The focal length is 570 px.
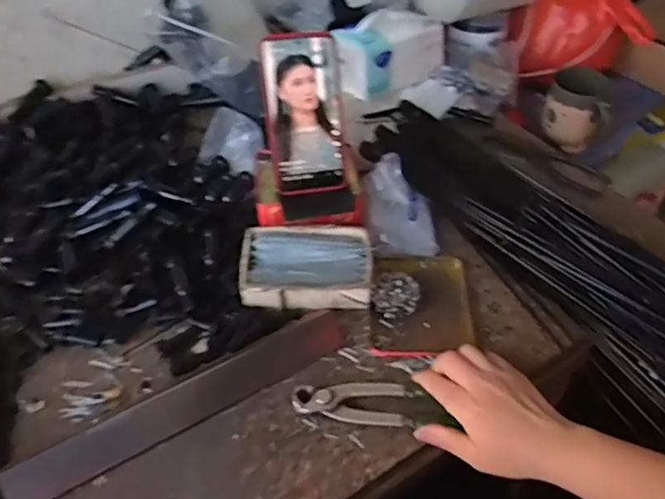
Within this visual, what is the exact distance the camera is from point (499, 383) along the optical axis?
1.535ft

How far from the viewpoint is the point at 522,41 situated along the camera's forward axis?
903mm

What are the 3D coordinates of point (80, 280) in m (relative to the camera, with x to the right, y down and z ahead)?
(-0.267, 0.032, 0.631)

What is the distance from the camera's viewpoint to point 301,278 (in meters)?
0.579

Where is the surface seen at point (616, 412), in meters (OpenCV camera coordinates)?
(0.253, 0.145, 0.502)

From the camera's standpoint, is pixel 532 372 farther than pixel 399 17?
No

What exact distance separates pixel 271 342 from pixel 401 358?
0.124m

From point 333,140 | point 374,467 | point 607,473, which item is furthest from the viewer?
point 333,140

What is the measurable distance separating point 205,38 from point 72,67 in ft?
0.755

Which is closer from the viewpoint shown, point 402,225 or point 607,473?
point 607,473

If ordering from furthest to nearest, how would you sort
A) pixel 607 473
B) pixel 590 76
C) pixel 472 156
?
pixel 590 76, pixel 472 156, pixel 607 473

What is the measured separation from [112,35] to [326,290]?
503 millimetres

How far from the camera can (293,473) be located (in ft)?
1.566

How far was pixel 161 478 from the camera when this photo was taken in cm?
48.1

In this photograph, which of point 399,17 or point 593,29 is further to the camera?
point 593,29

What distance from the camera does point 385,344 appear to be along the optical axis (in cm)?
56.3

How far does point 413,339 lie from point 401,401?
84 millimetres

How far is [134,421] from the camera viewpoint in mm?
502

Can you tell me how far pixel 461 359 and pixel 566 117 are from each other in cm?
49.6

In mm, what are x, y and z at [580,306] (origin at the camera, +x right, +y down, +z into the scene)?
(250, 57, 563)

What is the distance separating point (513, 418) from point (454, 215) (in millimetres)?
274

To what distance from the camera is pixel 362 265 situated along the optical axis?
586 millimetres

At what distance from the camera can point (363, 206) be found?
2.120 feet
